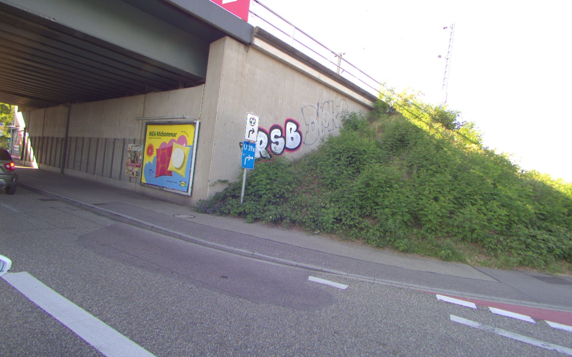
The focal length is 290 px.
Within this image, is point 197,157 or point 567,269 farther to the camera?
point 197,157

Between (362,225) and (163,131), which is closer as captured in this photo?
(362,225)

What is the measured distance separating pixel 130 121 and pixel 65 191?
14.2 ft

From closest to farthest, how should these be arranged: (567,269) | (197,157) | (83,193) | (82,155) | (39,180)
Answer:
(567,269) < (197,157) < (83,193) < (39,180) < (82,155)

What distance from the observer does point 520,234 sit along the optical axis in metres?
7.95

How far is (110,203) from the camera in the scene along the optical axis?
9.86 m

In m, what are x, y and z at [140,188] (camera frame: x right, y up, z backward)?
(-6.72, -0.10, -13.42)

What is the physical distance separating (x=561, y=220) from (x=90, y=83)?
20.7 meters

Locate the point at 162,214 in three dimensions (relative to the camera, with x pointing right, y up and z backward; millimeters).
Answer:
(-3758, -816, -8870)

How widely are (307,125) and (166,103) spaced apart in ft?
20.5

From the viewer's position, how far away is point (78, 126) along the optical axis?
60.1 ft

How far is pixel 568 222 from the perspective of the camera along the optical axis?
9389 millimetres

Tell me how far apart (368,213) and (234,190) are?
5.02 m

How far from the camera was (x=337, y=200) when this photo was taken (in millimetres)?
9299

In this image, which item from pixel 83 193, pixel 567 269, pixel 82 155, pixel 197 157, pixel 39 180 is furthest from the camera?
pixel 82 155

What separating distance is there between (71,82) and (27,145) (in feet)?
48.5

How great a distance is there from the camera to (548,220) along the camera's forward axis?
9.61 meters

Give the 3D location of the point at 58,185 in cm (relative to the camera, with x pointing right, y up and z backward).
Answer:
(-1043, 3, -1340)

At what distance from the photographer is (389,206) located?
8.37 m

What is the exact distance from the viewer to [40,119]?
23.3 m

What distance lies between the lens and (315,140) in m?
14.4

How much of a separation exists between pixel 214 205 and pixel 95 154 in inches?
412

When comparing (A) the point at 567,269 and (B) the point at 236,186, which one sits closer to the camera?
(A) the point at 567,269
